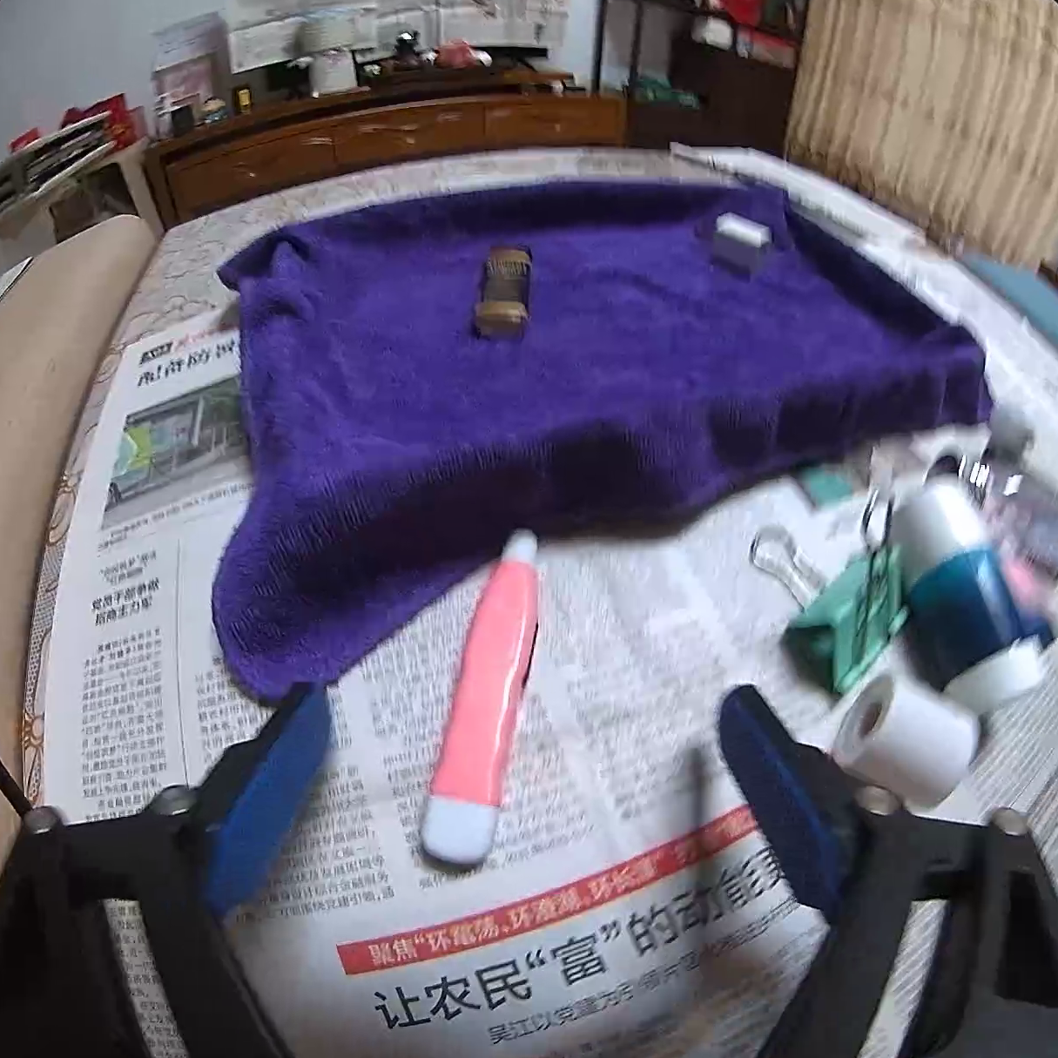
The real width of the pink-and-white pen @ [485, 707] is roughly 1.6 centimetres.
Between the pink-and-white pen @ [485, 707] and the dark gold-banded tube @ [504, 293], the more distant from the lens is the dark gold-banded tube.
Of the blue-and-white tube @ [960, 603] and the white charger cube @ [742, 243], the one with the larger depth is the white charger cube.
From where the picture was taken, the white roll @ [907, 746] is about 9.7 centimetres away.
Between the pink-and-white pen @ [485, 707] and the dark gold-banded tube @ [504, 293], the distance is 17.8 centimetres.
